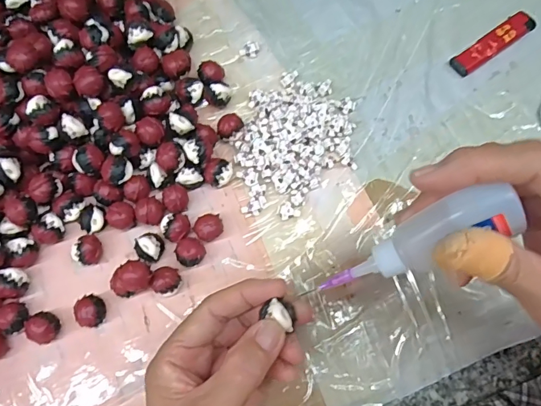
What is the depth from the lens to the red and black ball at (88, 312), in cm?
28.2
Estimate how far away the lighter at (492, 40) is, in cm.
34.3
